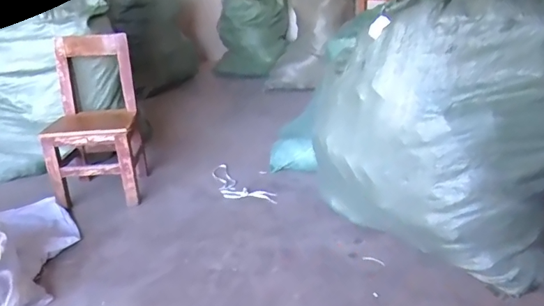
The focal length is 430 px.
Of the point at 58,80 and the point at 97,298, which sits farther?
the point at 58,80

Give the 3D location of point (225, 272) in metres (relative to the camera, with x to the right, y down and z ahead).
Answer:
(-0.137, 0.352, 1.274)

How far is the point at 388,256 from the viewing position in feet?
4.804

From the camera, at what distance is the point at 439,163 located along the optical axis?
3.851ft

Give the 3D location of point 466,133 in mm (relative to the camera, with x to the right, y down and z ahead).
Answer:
(511, -50, 1127)

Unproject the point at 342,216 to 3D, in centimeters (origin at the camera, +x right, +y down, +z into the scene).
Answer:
(25.4, 22.7, 154.4)

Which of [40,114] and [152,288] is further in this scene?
[40,114]

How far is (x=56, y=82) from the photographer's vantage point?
69.27 inches

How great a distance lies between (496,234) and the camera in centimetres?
119.8

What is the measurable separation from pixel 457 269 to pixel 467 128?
433 mm

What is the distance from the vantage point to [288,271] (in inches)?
50.14

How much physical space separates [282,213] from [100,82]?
3.248 ft

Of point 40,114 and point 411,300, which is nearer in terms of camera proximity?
point 411,300

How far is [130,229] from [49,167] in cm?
39.9

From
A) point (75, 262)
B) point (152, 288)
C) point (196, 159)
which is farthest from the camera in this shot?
point (196, 159)

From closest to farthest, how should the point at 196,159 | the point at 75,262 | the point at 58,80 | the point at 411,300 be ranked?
1. the point at 411,300
2. the point at 75,262
3. the point at 58,80
4. the point at 196,159

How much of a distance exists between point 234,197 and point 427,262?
2.558 ft

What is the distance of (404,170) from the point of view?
123.5 centimetres

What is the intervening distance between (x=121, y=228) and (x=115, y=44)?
29.24 inches

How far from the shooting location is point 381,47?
1.177 meters

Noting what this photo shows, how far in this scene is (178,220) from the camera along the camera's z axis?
157.6 centimetres

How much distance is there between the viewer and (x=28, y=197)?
1.879m

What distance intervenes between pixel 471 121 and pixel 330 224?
64.4cm
